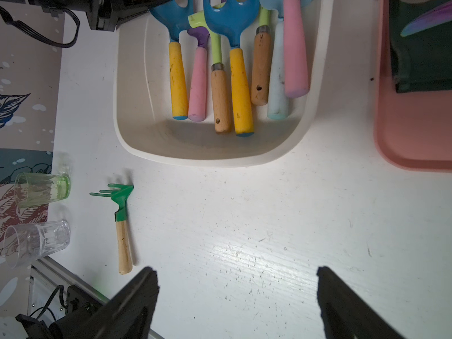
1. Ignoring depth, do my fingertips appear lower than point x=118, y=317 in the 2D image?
no
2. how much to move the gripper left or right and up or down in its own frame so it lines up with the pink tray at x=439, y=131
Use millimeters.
197 millimeters right / 35 millimeters up
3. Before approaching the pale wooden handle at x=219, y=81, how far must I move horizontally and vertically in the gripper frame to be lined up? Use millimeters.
22 millimeters left / 70 millimeters up
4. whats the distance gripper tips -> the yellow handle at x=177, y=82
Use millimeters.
roughly 280 millimeters
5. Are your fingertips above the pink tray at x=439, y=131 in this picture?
no
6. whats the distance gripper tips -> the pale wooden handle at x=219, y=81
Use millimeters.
roughly 230 millimeters
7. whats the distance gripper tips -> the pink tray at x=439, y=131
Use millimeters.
roughly 232 millimeters
